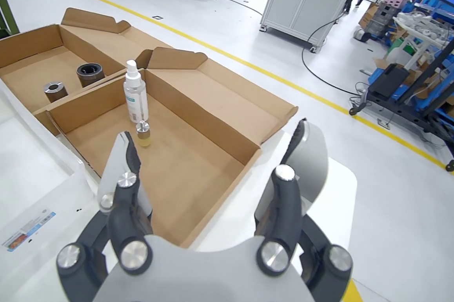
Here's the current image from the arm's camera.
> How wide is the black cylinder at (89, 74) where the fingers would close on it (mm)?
50mm.
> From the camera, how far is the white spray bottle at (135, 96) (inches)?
13.8in.
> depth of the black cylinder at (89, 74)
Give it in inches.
15.0in.
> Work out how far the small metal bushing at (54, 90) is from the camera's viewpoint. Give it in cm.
36.6cm.
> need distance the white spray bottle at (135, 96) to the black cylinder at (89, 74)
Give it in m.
0.124m.
